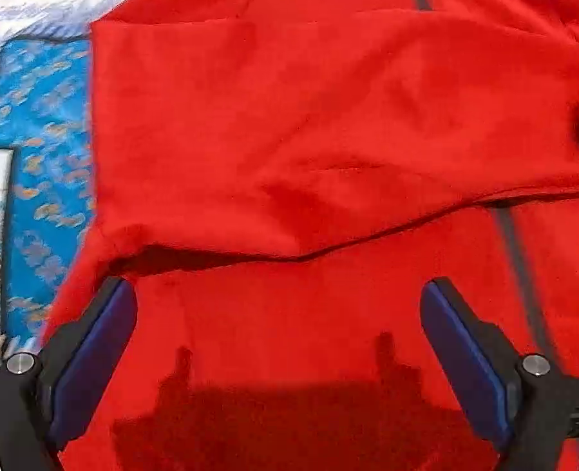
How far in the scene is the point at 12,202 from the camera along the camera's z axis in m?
0.211

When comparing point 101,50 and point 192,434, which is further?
point 101,50

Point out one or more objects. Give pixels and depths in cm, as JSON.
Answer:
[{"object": "patchwork bedspread", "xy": [33, 122], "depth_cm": 24.3}, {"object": "red jacket", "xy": [342, 96], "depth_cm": 24.7}]

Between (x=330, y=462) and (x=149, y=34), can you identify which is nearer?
(x=330, y=462)

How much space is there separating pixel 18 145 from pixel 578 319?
0.365 meters

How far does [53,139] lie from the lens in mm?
245

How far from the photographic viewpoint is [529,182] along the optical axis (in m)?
0.200

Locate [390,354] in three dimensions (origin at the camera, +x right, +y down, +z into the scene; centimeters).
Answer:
(4.8, 5.8, 18.0)

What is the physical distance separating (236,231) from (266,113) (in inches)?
3.41

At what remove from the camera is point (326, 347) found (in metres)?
0.190

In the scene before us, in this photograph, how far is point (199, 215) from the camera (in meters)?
0.226

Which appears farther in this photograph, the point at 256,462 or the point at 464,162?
the point at 464,162

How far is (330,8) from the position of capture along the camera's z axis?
0.254 m

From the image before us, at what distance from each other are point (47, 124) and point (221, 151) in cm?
13.8

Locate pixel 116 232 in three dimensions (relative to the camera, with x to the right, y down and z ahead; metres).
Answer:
(-0.100, 0.001, 0.216)

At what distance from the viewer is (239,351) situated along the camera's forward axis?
20.0 cm

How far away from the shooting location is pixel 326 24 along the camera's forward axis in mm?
253

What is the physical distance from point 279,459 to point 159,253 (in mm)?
134
